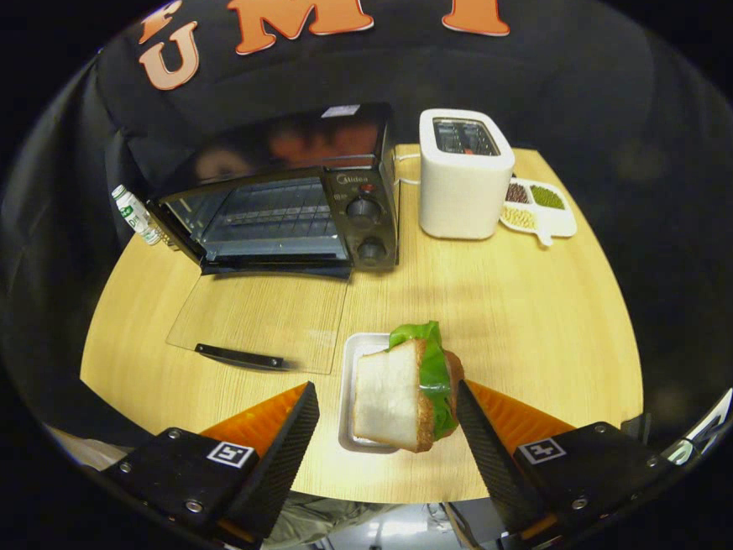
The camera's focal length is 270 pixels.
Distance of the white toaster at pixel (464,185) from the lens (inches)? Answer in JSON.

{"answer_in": 11.8}

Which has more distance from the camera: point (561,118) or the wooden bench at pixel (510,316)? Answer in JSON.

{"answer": "point (561,118)"}

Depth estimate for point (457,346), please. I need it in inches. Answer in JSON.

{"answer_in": 12.0}

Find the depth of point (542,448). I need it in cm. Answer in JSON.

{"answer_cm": 5.8}

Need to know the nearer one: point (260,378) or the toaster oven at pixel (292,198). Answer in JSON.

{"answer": "point (260,378)"}

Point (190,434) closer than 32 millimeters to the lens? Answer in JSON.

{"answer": false}

